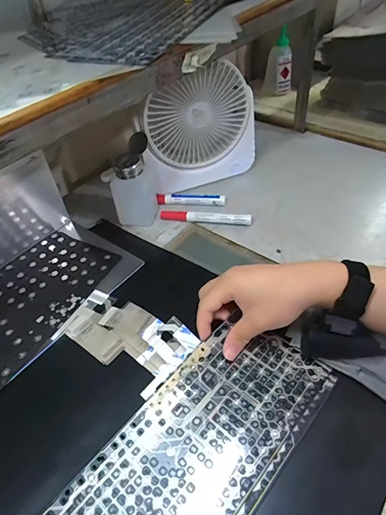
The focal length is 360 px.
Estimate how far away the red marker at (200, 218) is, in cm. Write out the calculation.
Edges: (159, 215), (251, 220)
Actual size across the view ≈ 14.0 cm
Apparent size = √((251 - 159)² + (220 - 215)²) = 92 px
Distance from the camera = focal length × actual size / apparent size = 360 × 14.0 / 92 = 54.8 cm
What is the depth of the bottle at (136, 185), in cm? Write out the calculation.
Edges: (132, 134), (149, 226)
Actual size across the view ≈ 13.9 cm
Apparent size = √((149 - 132)² + (226 - 134)²) = 94 px
Distance from the camera = focal length × actual size / apparent size = 360 × 13.9 / 94 = 53.2 cm
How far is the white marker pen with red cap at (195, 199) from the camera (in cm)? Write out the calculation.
Edges: (156, 199), (225, 201)
Actual size across the view ≈ 11.1 cm
Apparent size = √((225 - 156)² + (201 - 199)²) = 69 px
Distance from the camera = focal length × actual size / apparent size = 360 × 11.1 / 69 = 57.9 cm
